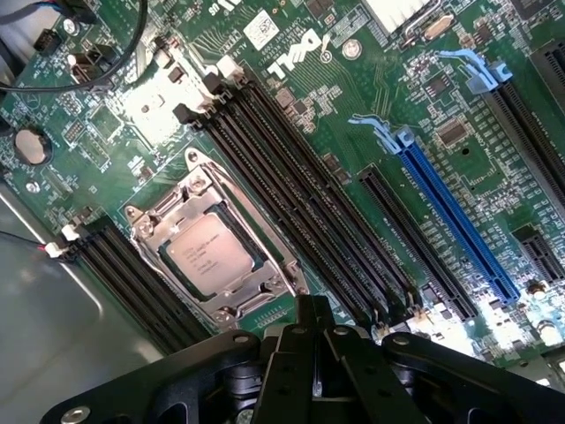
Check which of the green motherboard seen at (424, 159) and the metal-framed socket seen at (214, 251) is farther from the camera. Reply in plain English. Of the green motherboard seen at (424, 159) and the metal-framed socket seen at (214, 251), the more distant from the viewpoint is the metal-framed socket.
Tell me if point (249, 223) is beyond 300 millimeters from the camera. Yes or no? No.
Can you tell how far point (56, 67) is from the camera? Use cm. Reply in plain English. The distance between the lens and point (56, 67) is 18.5 centimeters.
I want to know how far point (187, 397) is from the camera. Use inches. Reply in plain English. The distance between the lens and point (187, 397) is 3.5 inches.
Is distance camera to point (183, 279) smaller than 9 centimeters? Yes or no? No.
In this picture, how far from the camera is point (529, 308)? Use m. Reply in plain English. The z-distance from the camera to point (529, 308) is 0.169 meters.
